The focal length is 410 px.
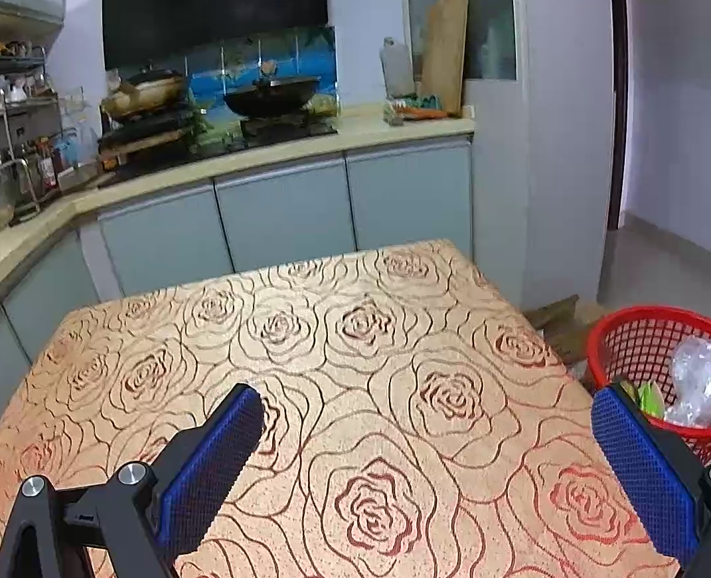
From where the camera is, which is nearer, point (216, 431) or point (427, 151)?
point (216, 431)

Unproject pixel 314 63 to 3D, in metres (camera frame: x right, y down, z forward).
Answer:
(-0.188, -0.859, 1.407)

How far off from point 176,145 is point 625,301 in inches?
71.30

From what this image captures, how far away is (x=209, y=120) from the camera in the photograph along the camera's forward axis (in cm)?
141.8

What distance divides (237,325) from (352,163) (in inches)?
28.44

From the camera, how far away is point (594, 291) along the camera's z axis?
115.1cm

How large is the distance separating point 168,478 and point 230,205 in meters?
1.052

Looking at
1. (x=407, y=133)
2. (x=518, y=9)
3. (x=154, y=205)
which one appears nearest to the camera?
(x=518, y=9)

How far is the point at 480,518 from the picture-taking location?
22.6 cm

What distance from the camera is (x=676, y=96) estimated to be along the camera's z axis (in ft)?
4.757

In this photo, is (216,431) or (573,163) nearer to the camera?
(216,431)

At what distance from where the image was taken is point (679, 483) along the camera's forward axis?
5.4 cm

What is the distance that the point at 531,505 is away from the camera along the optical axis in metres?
0.224

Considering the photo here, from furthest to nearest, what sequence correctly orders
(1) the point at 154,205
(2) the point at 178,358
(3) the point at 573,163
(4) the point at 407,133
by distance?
(4) the point at 407,133, (1) the point at 154,205, (3) the point at 573,163, (2) the point at 178,358

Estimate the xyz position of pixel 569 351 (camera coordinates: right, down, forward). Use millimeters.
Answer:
(587, 180, 1015)

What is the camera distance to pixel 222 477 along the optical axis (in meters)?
0.088

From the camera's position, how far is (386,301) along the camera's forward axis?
0.478m

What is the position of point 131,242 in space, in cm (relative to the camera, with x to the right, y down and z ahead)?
(-63.5, -12.1, 102.1)

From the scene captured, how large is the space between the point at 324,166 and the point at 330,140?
0.071 metres

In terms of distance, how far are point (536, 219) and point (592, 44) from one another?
19.77 inches

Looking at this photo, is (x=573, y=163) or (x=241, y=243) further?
(x=241, y=243)

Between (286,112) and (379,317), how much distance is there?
0.997 metres

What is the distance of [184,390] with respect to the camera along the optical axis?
0.384 metres
